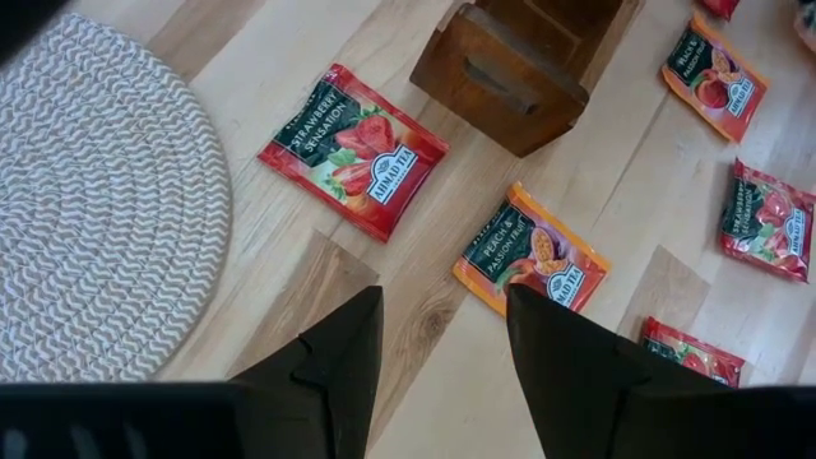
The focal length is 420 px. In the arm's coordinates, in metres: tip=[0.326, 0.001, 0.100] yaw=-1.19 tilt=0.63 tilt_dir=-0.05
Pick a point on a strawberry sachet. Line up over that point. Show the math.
Strawberry sachet: at (355, 151)
Where the gripper would land: (374, 314)
Gap right in the image ≈ -0.013 m
Gap up in the image ≈ 0.082 m
Image right, in the arm's axes = (cos(yaw), sin(yaw)) = (cos(-1.19), sin(-1.19)) = (0.372, -0.928)
Image up, in the arm's axes = (-sin(yaw), cos(yaw)) = (0.928, 0.372)
Move = gap right * image right + gap up * image up = -0.013 * (0.372, -0.928) + 0.082 * (0.928, 0.372) = (0.071, 0.043) m
Target = tip + move = (0.326, 0.001) + (0.071, 0.043) = (0.397, 0.044) m
Length of the move = sqrt(0.071^2 + 0.043^2) = 0.083 m
Lined up before moving (within 0.02 m)? 0.083 >= 0.02, so no
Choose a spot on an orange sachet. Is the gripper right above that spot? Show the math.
Orange sachet: at (533, 255)
Where the gripper would land: (374, 314)
Gap right in the image ≈ 0.088 m
Gap up in the image ≈ 0.032 m
Image right, in the arm's axes = (cos(yaw), sin(yaw)) = (cos(-1.19), sin(-1.19)) = (0.372, -0.928)
Image up, in the arm's axes = (-sin(yaw), cos(yaw)) = (0.928, 0.372)
Move = gap right * image right + gap up * image up = 0.088 * (0.372, -0.928) + 0.032 * (0.928, 0.372) = (0.062, -0.070) m
Target = tip + move = (0.326, 0.001) + (0.062, -0.070) = (0.388, -0.069) m
Length of the move = sqrt(0.062^2 + (-0.070)^2) = 0.094 m
Lined up (within 0.02 m)? 0.094 >= 0.02, so no
